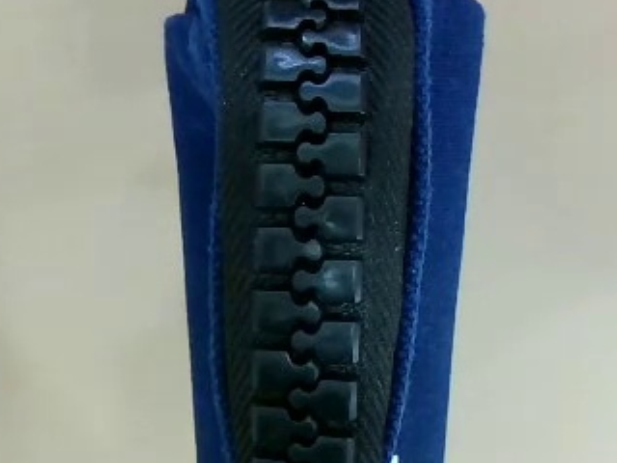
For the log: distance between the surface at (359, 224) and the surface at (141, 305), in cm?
28.4 cm
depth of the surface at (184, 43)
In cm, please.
12.4 cm
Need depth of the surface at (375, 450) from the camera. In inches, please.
3.4 in
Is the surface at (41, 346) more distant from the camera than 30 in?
no
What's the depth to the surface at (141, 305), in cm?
34.6 cm
